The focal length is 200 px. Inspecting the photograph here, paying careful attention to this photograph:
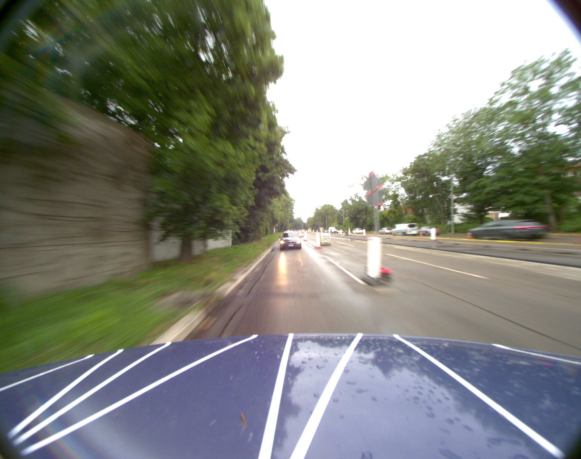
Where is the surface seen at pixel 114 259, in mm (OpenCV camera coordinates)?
(-4370, 676, 5022)

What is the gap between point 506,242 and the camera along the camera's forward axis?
1624 centimetres

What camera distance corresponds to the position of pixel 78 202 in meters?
4.15

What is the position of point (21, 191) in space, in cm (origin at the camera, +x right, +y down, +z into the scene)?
(-487, -73, 368)

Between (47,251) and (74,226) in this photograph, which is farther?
(74,226)

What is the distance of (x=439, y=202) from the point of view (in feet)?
108

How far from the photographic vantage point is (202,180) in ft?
24.3

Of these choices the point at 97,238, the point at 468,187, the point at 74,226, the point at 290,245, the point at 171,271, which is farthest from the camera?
the point at 468,187

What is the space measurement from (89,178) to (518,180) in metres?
32.8

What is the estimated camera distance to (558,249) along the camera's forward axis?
38.7 feet

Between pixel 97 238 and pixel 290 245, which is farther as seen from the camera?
pixel 290 245

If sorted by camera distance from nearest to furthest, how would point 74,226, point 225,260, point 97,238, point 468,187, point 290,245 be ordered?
point 74,226 < point 97,238 < point 225,260 < point 290,245 < point 468,187

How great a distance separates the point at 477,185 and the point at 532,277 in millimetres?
24154

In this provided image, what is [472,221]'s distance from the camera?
2880 centimetres

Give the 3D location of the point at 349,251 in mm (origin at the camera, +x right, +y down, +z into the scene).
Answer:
(4196, 1449, 14733)

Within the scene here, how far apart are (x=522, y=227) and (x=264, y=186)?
2047 centimetres

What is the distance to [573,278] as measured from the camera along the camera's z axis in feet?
19.9

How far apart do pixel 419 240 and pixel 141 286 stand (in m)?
24.8

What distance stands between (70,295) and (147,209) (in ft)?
9.27

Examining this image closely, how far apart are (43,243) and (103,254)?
1.00 meters

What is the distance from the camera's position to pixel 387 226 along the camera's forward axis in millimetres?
51074

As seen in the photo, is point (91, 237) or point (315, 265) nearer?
point (91, 237)

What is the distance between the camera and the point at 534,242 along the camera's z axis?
1571 centimetres
